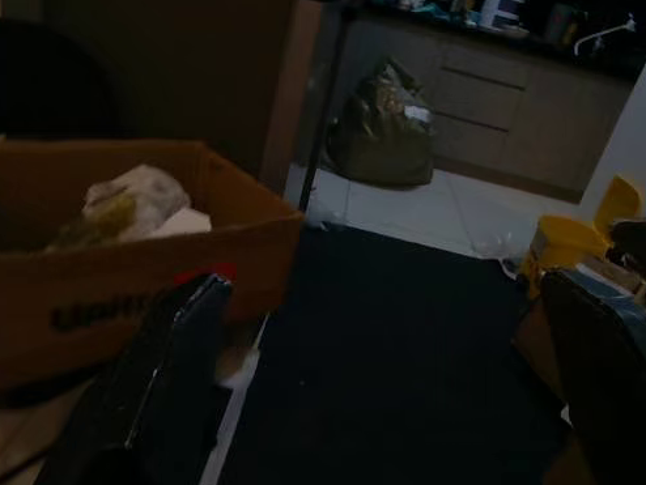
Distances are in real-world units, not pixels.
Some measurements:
The point at [199, 336] lies at a distance from the point at [292, 211] of about 735 mm.
The point at [630, 320] lies at a distance from the point at [323, 49] of about 1106 mm.
The point at [595, 394] lies at a distance from the point at [94, 456] of about 74 mm.
When the point at [323, 49] and the point at [595, 394] are compared by camera distance, the farther is the point at [323, 49].
The distance between the lens and the point at [292, 211] is 824 mm.
The depth of the point at [199, 336] is 92 mm.
The scene depth at the point at [630, 320] is 80 mm.
Between the point at [94, 456] and the point at [191, 290], the more distant from the lens is the point at [191, 290].
